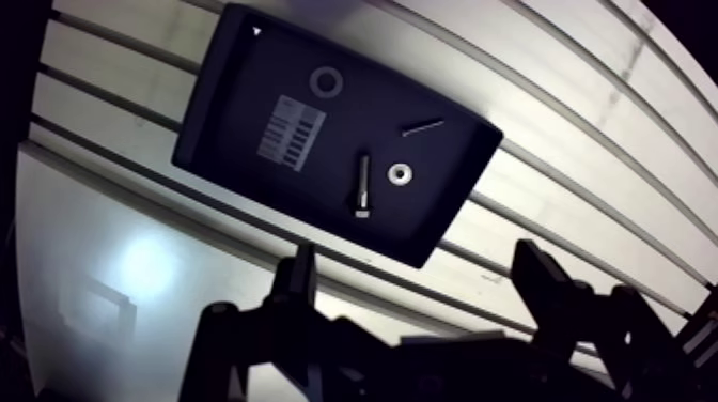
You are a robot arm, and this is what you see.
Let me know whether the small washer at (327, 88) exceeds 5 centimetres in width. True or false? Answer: false
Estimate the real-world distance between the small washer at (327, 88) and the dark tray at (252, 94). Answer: 5.5 centimetres
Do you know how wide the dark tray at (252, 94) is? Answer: 12.8 centimetres
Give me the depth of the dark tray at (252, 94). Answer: 28.6 centimetres
